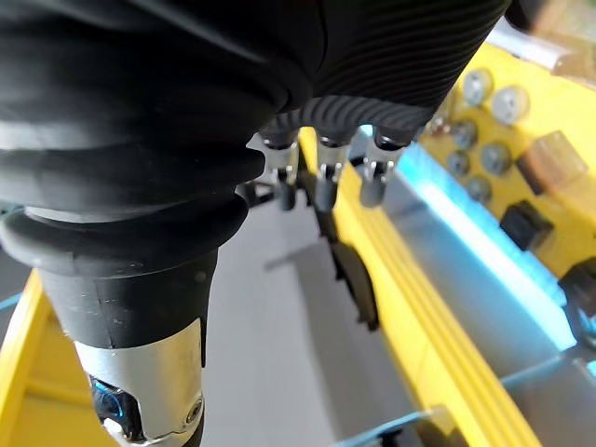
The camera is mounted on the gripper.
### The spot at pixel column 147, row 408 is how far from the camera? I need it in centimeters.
8 cm or so.

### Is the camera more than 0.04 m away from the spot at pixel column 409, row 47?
yes

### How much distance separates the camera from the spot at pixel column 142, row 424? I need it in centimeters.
Estimated at 8 cm.

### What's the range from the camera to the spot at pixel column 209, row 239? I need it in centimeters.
Close to 6 cm.

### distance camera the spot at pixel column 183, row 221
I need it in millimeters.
61 mm.

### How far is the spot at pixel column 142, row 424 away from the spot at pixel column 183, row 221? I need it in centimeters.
They're about 6 cm apart.

